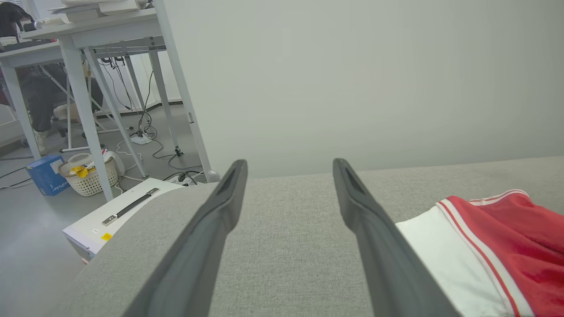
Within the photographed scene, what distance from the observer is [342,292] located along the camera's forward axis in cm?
21.2

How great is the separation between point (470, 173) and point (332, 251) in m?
0.307

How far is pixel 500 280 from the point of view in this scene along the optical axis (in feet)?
0.630

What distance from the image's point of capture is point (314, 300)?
0.683 ft

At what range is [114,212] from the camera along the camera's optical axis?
65.8cm

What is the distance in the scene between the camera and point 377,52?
0.485 meters

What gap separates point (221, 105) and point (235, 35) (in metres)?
0.180

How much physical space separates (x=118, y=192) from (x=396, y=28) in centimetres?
128.4

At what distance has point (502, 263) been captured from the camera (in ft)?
0.656

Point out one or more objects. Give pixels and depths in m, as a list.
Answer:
- desk (88, 31): 0.649 m
- basket (90, 178): 1.002 m
- blue box (44, 176): 1.032 m

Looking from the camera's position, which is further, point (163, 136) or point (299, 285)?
point (163, 136)

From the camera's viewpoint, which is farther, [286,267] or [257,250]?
[257,250]

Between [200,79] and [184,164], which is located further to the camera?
[184,164]

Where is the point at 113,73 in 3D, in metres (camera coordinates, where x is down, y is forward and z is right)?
(-0.696, 1.862, -1.491)

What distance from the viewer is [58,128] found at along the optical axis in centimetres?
166.4

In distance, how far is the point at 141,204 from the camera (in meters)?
0.681

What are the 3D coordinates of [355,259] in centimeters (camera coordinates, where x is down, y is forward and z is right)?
(12.3, 24.0, 8.5)

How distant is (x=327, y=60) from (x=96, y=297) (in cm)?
57.4
